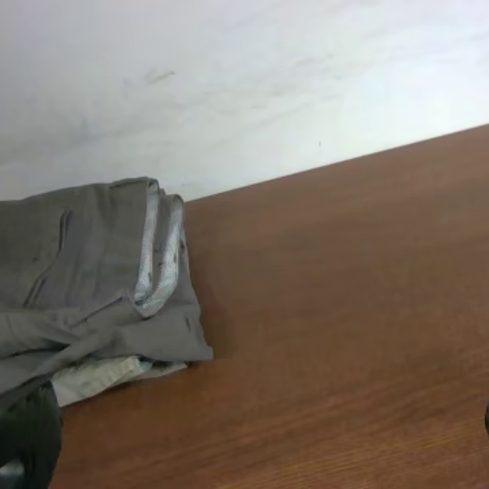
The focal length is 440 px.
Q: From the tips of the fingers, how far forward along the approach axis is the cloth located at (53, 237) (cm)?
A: Around 33.8 cm.
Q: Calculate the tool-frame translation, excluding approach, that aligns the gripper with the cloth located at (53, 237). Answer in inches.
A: 9.1 in to the left, 4.7 in down.
